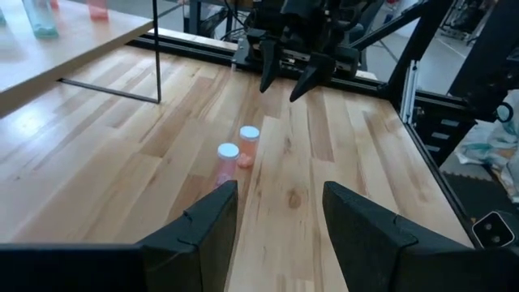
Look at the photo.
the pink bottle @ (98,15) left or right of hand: Left
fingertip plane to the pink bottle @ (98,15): 30.9 centimeters
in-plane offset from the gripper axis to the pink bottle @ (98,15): Left: 24.0 centimeters and up: 10.6 centimeters
